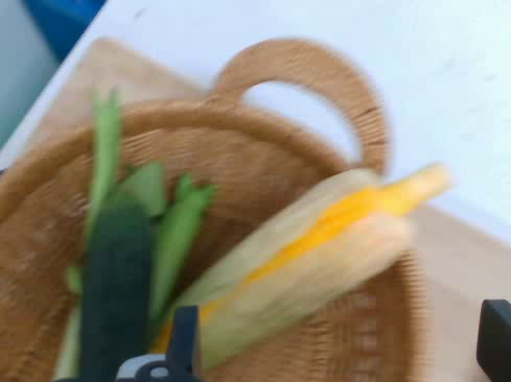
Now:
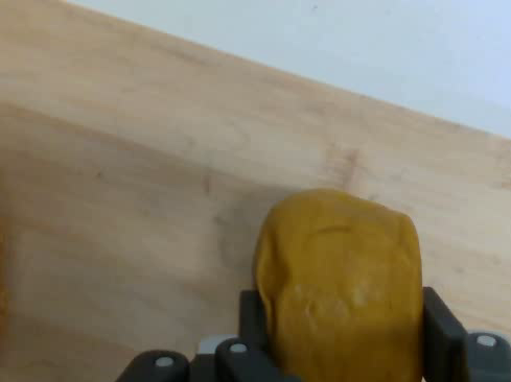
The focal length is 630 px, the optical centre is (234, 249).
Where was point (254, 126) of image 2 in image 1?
out of view
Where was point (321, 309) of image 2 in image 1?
out of view
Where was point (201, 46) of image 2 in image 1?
[495, 238]
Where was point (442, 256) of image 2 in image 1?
out of view
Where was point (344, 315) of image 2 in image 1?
out of view
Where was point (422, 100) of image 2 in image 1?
out of view
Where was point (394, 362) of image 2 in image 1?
out of view
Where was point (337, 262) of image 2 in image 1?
out of view
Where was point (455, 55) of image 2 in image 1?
out of view
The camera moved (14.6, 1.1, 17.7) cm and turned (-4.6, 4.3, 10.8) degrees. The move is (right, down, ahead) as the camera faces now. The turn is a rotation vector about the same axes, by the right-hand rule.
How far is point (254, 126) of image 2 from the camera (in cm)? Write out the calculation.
Match in image 1: out of view, so can't triangulate
Estimated depth: about 24.7 cm
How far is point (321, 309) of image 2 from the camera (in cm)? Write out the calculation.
Match in image 1: out of view, so can't triangulate
Estimated depth: about 16.8 cm
